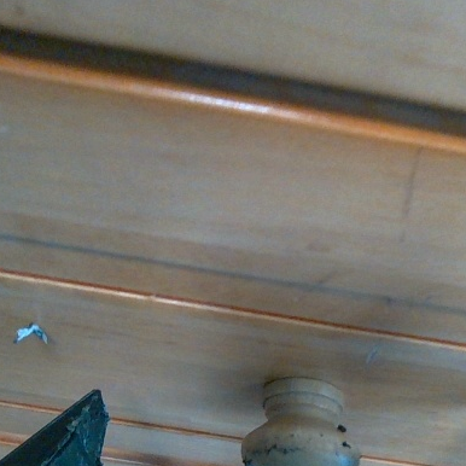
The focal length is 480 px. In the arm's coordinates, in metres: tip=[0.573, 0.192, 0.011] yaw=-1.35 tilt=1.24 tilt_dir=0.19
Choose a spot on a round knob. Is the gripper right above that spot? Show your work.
Round knob: at (302, 436)
Going straight down, the gripper lands at: (293, 400)
Error right in the image ≈ 0.001 m
Error up in the image ≈ -0.008 m
Image right, in the arm's axes = (cos(yaw), sin(yaw)) = (cos(-1.35), sin(-1.35)) = (0.219, -0.976)
Image up, in the arm's axes = (-sin(yaw), cos(yaw)) = (0.976, 0.219)
Move = error right × image right + error up × image up = 0.001 × (0.219, -0.976) + (-0.008) × (0.976, 0.219) = (-0.008, -0.003) m
Goal = tip + move = (0.573, 0.192) + (-0.008, -0.003) = (0.565, 0.189) m
Length of the move = √((-0.008)² + (-0.003)²) = 0.009 m
Lined up (within 0.02 m)? 0.009 < 0.02, so yes
